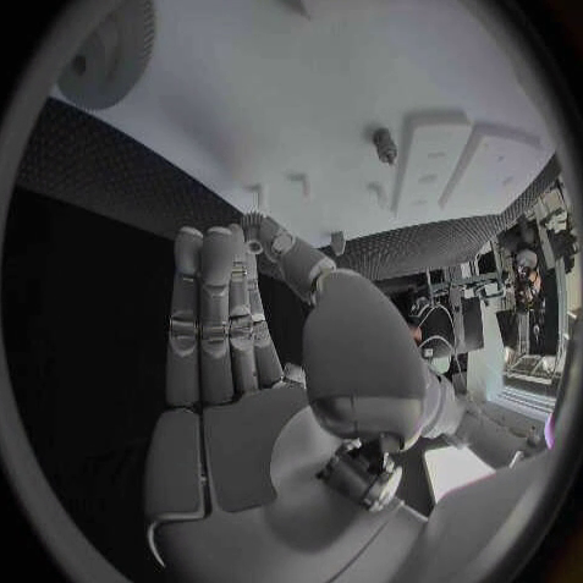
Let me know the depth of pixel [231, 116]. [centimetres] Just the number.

7.2

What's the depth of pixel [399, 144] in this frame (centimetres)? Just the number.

8.8

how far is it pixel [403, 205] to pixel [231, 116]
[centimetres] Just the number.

18.8

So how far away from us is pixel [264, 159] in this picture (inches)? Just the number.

4.2

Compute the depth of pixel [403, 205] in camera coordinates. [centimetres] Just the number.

15.7

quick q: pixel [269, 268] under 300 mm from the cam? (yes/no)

No

